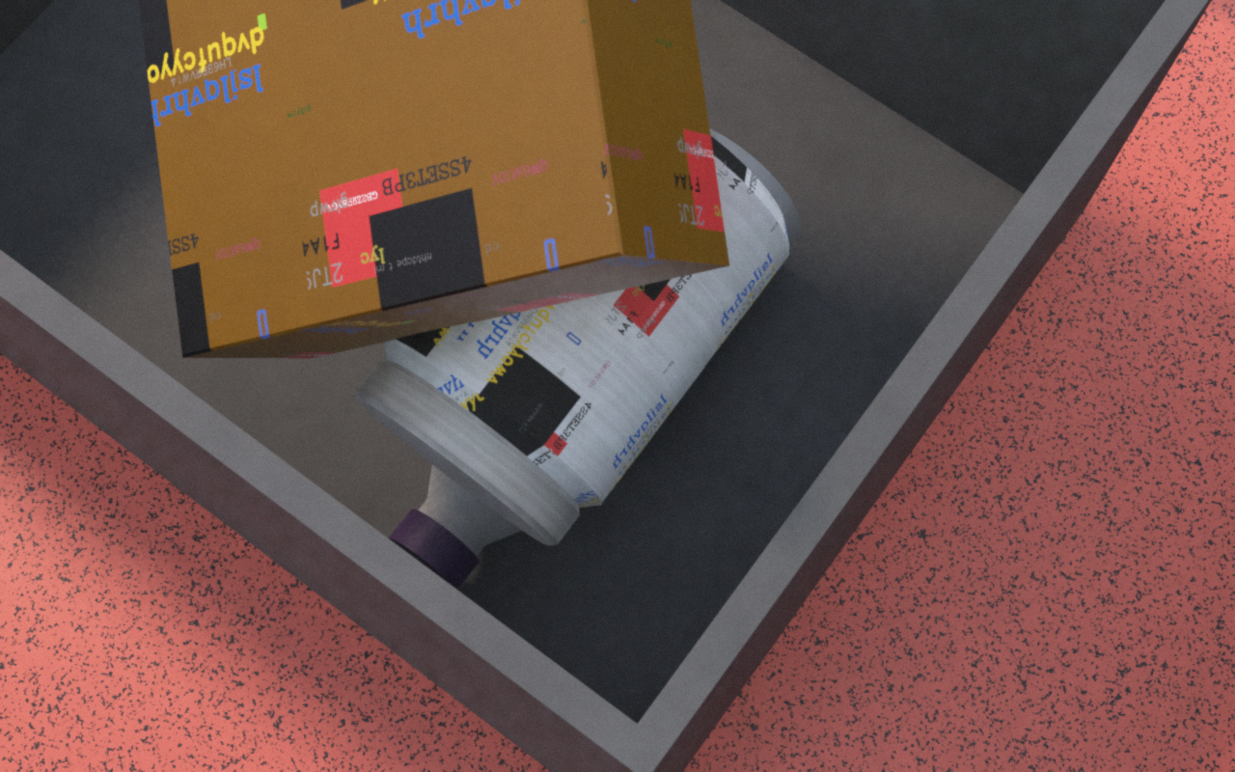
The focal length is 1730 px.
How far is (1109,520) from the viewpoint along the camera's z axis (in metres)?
0.64

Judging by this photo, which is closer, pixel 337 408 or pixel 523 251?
pixel 523 251

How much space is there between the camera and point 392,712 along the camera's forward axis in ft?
2.03

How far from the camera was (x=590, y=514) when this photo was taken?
0.64 meters

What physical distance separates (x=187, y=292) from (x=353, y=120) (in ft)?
0.25

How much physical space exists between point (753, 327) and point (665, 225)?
0.772 feet

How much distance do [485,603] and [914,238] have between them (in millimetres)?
219

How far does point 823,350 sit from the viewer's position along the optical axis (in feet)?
2.17

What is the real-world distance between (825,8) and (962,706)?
0.879ft

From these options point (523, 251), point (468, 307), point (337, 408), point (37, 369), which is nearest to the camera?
point (523, 251)

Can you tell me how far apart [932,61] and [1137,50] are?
0.459 feet

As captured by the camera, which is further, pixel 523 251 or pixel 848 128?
pixel 848 128

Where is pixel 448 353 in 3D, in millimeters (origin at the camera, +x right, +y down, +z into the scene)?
(-49, -9, 502)

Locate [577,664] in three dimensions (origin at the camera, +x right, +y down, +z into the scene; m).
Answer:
(-0.014, 0.100, 0.622)

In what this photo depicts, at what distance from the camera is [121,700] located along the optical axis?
0.62 meters

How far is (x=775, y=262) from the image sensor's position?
1.765 feet

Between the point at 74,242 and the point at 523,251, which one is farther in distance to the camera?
the point at 74,242

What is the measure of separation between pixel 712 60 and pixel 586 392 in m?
0.25

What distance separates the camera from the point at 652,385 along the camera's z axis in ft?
1.69

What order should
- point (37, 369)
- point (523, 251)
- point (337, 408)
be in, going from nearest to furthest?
point (523, 251)
point (37, 369)
point (337, 408)

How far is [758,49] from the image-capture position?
0.70 m

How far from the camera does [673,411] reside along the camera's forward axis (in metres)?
0.65

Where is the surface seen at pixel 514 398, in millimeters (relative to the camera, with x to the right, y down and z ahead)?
(-29, 3, 497)
